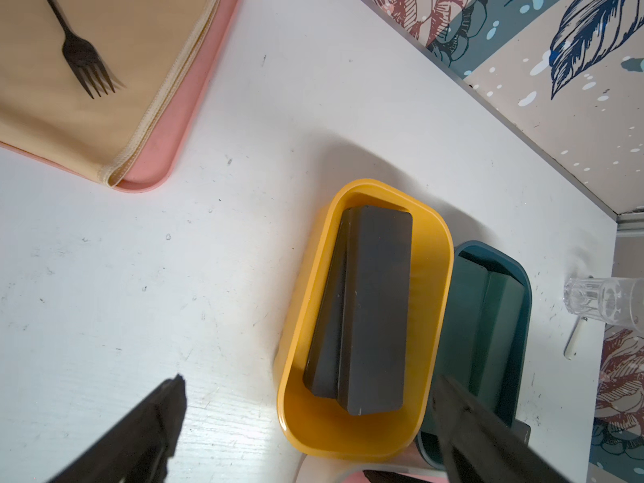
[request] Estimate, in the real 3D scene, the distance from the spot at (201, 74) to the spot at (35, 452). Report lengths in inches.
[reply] 13.2 in.
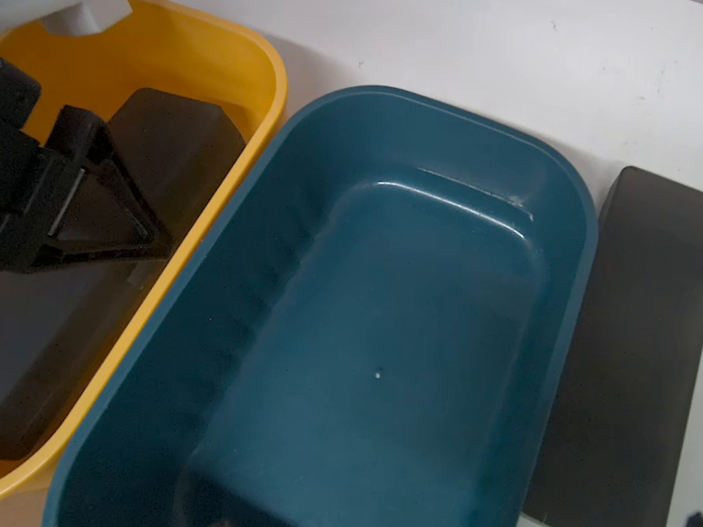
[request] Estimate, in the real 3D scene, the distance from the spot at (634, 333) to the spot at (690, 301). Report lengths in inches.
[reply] 1.5 in.
